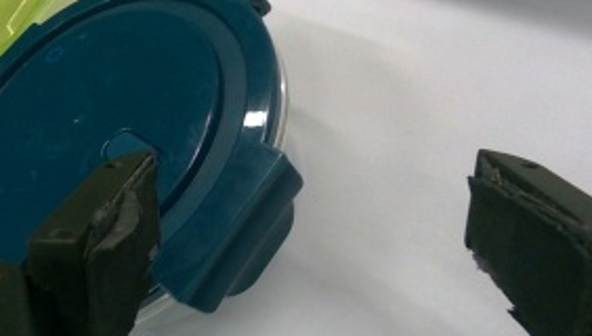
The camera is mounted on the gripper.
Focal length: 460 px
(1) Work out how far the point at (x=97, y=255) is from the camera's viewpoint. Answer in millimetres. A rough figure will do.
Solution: 69 mm
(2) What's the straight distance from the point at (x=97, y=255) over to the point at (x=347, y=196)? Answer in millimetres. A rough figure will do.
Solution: 137 mm
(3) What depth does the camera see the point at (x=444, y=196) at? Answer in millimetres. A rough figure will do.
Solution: 185 mm
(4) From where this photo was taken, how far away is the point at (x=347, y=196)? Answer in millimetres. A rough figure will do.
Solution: 196 mm
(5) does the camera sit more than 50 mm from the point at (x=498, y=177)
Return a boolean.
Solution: true
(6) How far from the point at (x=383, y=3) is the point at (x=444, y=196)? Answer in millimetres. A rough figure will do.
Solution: 112 mm
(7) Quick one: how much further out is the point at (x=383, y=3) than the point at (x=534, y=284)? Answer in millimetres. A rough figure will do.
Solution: 158 mm
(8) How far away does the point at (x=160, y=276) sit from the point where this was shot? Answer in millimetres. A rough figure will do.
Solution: 124 mm
